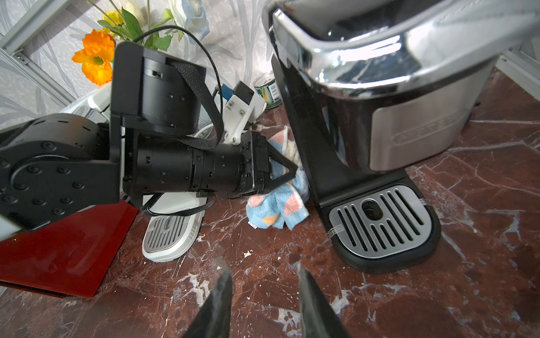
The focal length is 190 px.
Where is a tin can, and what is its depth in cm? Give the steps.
Position in the image: (265, 85)
Edge pixels: (261, 75), (272, 107)
Span in the image = √((272 - 261)² + (107 - 75)²) = 34 px
Real span ≈ 8.9 cm
Depth = focal length · real span / span in the image = 190 · 8.9 / 34 = 49.7 cm
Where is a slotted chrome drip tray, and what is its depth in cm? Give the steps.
Position in the image: (381, 224)
Edge pixels: (339, 239), (425, 209)
Span in the image = √((425 - 339)² + (239 - 209)²) = 91 px
Real span ≈ 10.1 cm
Depth = focal length · real span / span in the image = 190 · 10.1 / 91 = 21.1 cm
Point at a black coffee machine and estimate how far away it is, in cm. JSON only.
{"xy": [381, 67], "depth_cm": 6.8}
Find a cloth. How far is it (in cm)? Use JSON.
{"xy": [278, 208], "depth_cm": 25.6}
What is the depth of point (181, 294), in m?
0.293
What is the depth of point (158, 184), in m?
0.183
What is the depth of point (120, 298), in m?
0.336
